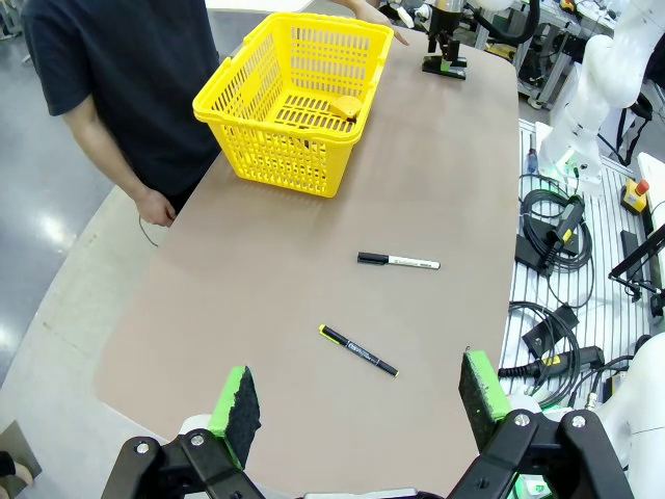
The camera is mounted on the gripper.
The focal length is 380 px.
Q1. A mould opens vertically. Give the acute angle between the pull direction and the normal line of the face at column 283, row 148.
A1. 82 deg

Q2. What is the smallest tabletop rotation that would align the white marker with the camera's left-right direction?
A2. 5 deg

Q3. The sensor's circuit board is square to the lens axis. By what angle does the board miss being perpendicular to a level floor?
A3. 61 deg

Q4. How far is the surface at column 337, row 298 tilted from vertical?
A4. 90 deg

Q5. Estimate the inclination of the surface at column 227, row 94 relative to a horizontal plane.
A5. 84 deg

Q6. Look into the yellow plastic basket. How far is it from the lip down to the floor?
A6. 0.19 m

